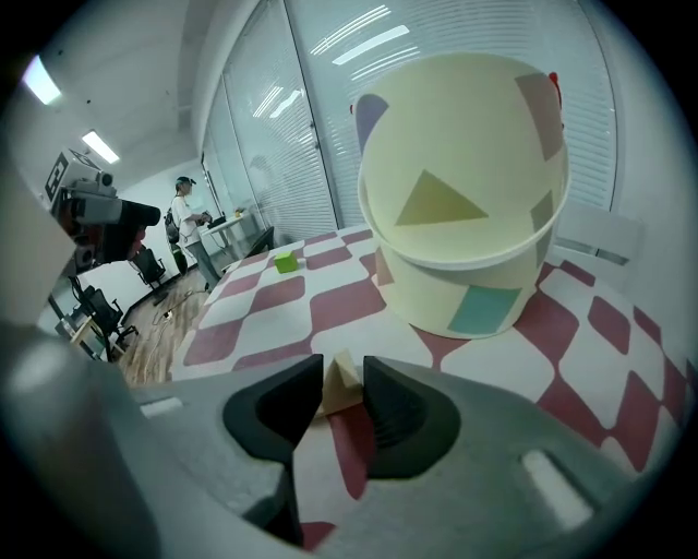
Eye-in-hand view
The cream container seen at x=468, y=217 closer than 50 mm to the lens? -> No.
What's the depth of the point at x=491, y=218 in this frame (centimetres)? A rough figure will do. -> 7 cm.
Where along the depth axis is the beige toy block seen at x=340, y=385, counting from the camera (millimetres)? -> 108 mm.
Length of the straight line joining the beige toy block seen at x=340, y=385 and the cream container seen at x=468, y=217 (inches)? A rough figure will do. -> 5 in.
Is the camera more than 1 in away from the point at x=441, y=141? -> Yes.
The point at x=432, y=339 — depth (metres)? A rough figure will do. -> 0.13 m.
